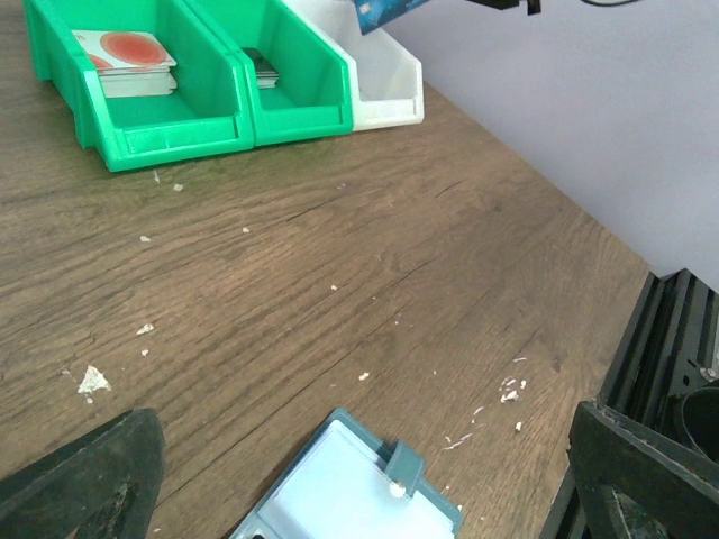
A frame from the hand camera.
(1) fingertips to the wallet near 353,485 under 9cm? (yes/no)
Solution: no
